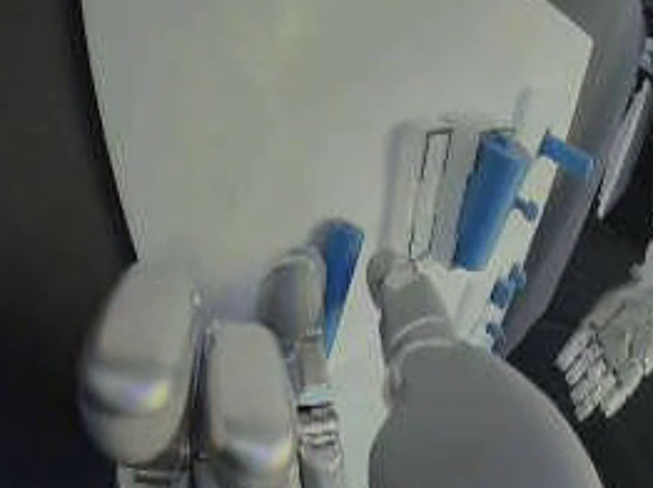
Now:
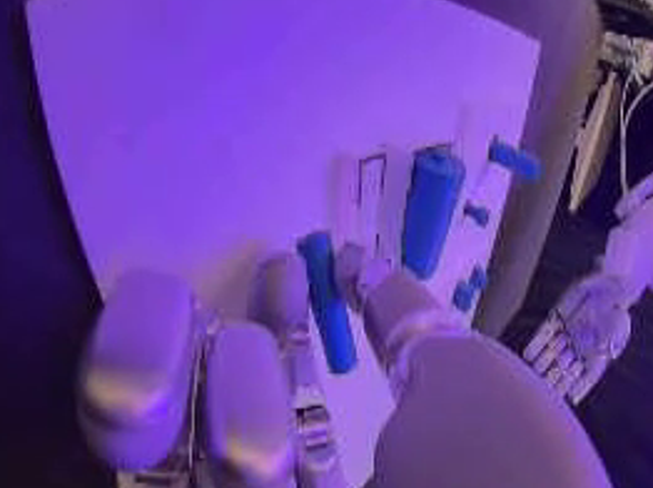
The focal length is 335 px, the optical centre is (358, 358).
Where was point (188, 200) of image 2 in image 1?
[240, 153]
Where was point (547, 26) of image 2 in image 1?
[599, 21]
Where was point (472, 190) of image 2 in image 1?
[519, 183]
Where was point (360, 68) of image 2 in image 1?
[428, 36]
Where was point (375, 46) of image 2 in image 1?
[443, 15]
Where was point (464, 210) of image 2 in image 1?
[514, 203]
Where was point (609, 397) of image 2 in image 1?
[632, 413]
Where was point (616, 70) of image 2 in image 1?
[651, 79]
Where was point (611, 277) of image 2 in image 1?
[648, 290]
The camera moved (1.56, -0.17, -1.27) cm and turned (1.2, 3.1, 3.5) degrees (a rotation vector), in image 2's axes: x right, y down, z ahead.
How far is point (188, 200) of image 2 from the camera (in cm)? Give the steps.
Match in image 1: (240, 153)
Lens distortion: too large to triangulate
Depth by eye ≈ 10.3 cm
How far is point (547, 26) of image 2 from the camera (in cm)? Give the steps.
Match in image 1: (599, 21)
Lens distortion: too large to triangulate
Depth by eye ≈ 25.2 cm
